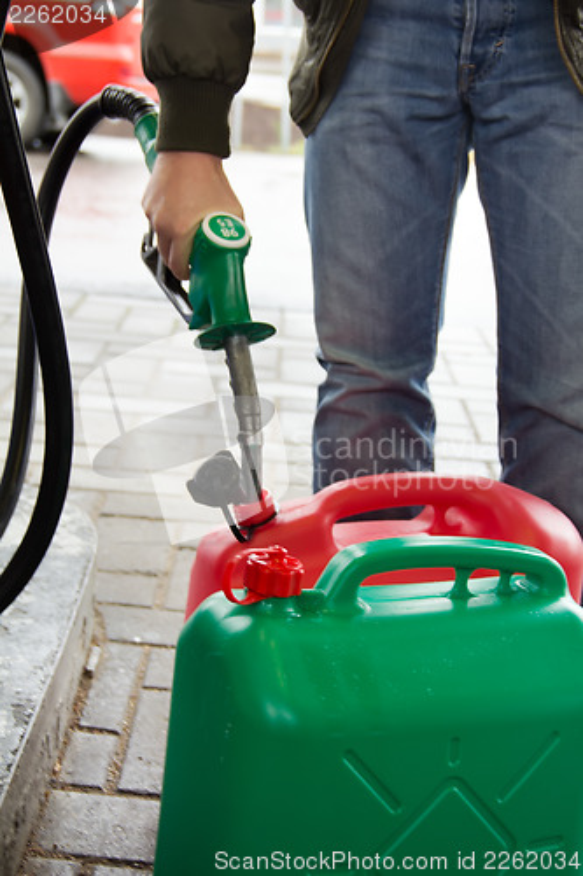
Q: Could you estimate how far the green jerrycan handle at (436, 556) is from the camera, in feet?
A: 4 ft
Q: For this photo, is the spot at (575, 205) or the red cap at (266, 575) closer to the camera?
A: the red cap at (266, 575)
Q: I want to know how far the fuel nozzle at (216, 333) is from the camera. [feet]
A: 4 ft
